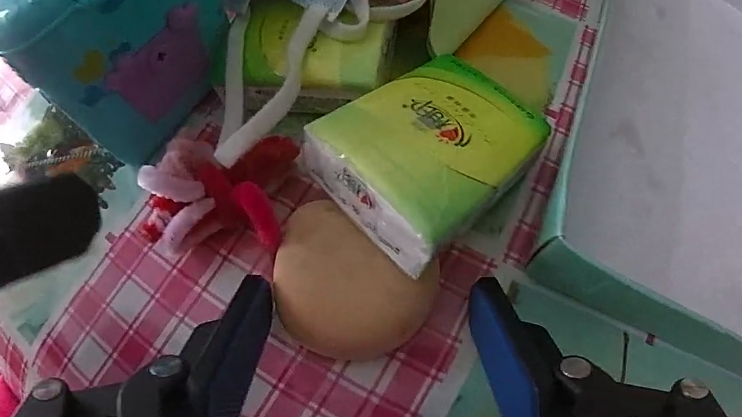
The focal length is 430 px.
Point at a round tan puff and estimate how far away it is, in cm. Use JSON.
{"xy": [345, 300], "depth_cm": 10.9}
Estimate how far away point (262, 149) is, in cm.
13.2
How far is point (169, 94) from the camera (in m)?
0.14
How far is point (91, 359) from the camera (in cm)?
11.2
